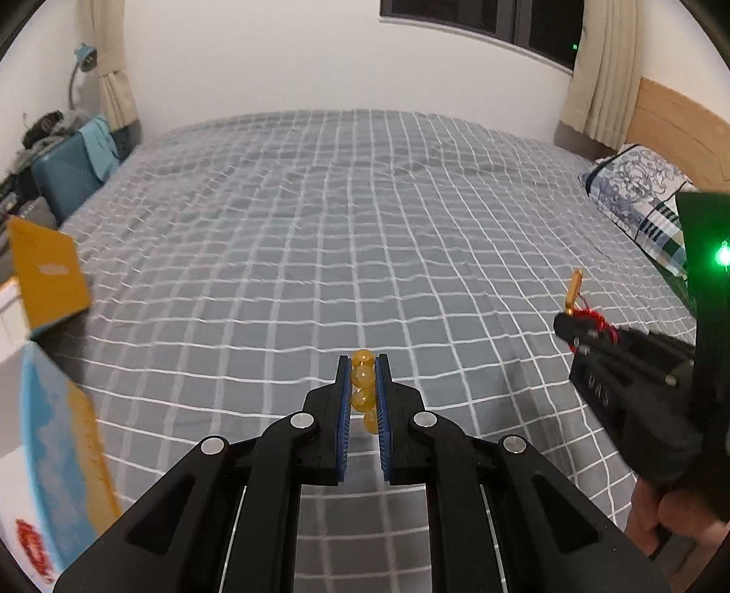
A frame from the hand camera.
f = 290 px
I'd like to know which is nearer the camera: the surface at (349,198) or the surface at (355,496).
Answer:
the surface at (355,496)
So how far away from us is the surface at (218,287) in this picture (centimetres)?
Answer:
roughly 34.5 centimetres
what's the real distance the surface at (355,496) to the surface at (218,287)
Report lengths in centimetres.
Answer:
roughly 29.7 centimetres
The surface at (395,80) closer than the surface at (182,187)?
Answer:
no
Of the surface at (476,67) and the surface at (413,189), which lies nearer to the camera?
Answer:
the surface at (413,189)
